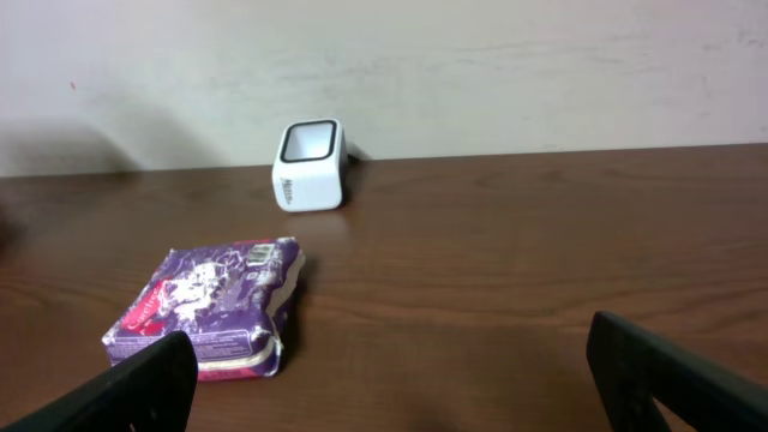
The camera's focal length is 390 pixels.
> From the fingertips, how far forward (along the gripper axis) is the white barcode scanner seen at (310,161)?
41 cm.
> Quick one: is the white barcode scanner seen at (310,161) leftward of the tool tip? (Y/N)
Y.
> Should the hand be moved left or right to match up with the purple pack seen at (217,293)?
Left.
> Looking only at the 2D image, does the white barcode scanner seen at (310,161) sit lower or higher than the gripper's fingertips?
Higher.
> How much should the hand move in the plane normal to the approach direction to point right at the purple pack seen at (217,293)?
Left 13 cm, then down 11 cm.
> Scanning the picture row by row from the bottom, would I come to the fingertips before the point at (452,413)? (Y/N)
N.
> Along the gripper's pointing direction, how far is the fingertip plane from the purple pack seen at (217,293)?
18 cm.
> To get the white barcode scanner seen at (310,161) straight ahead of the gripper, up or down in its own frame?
Down.
